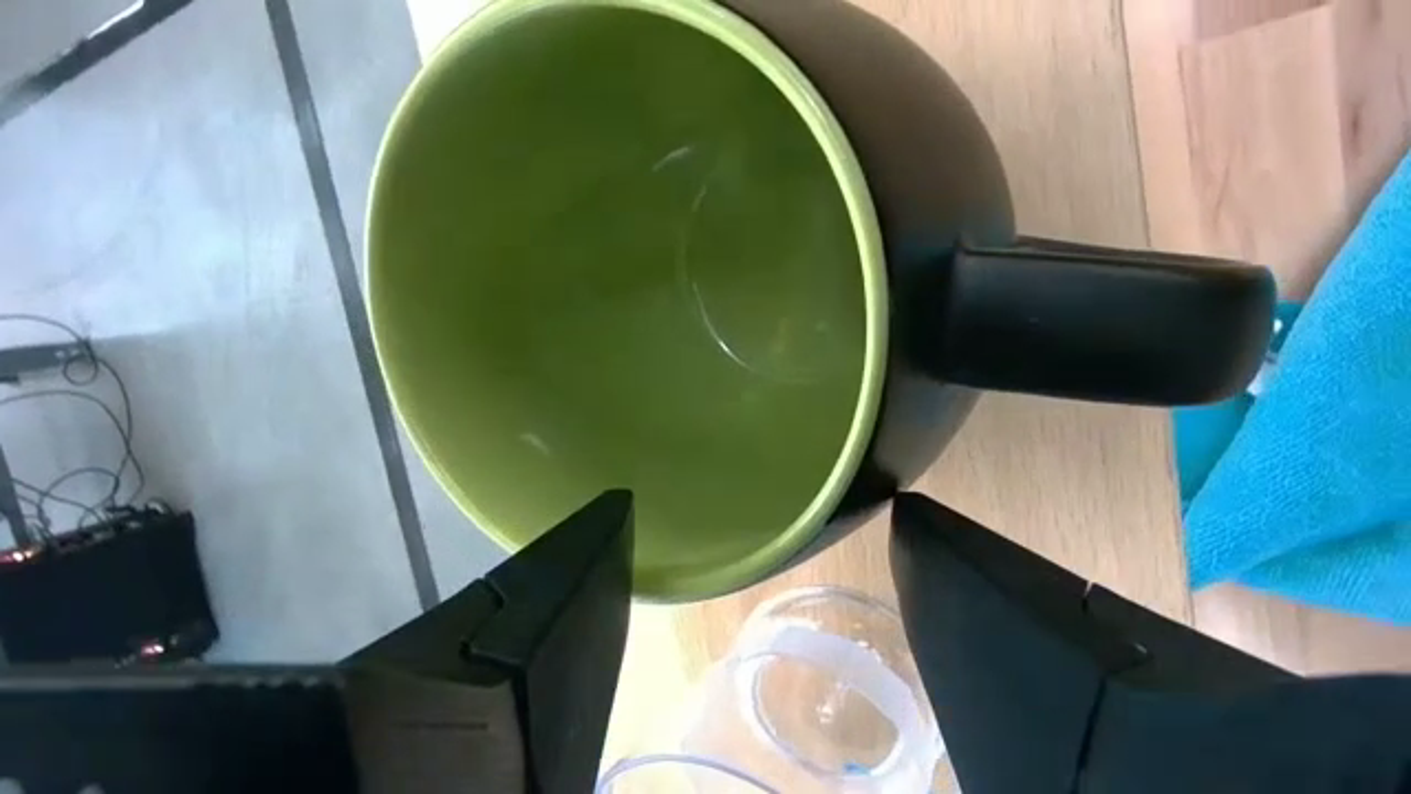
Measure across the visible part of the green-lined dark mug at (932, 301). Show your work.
True span ≈ 12.7 cm
Edges: (371, 301), (1273, 301)
Apparent span = 1273 - 371 = 902 px
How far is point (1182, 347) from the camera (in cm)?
8.0
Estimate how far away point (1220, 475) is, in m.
0.272
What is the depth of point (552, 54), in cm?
11.0
